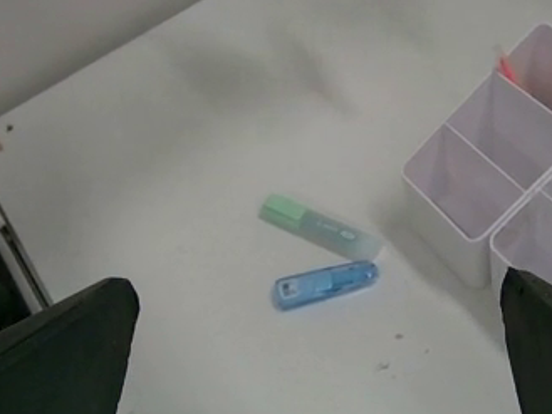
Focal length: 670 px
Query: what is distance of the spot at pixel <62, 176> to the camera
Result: Maybe 70.8 cm.
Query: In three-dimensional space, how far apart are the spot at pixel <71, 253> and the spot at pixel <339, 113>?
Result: Around 29.0 cm, point to point.
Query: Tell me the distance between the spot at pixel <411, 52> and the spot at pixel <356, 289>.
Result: It's about 29.1 cm.
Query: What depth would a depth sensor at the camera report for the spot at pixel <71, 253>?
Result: 63.8 cm, roughly.
